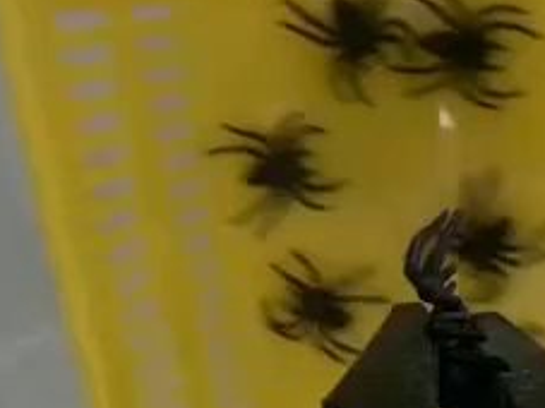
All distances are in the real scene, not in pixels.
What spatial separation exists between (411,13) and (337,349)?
0.292 ft

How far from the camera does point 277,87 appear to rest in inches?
7.59

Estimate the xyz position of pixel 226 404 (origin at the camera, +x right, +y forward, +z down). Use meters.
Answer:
(-0.011, 0.208, 0.053)

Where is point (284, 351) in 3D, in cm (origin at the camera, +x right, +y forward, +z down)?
(0.4, 21.2, 4.0)

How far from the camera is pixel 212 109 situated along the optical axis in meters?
0.198

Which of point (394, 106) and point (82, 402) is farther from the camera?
point (82, 402)

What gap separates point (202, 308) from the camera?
0.202 m

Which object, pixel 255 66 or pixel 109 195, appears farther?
pixel 255 66

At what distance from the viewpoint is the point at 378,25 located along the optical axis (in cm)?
18.1

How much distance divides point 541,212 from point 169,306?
0.091 m

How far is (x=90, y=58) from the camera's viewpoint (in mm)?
167

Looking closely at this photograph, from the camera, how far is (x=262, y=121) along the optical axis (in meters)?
0.196

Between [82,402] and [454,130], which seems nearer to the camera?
[454,130]

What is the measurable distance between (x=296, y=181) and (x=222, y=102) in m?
0.027

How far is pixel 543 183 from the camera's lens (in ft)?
0.585

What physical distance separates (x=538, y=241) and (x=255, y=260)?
0.073 meters

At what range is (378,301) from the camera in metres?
0.201

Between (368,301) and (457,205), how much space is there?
35mm

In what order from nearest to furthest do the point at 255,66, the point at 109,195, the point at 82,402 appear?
the point at 109,195, the point at 255,66, the point at 82,402

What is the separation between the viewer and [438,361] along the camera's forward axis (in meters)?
0.087

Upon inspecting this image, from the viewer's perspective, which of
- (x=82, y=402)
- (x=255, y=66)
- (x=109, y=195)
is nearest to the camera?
(x=109, y=195)

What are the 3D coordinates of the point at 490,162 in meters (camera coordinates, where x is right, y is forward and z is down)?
(0.052, 0.182, -0.010)

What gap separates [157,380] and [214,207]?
0.046 metres
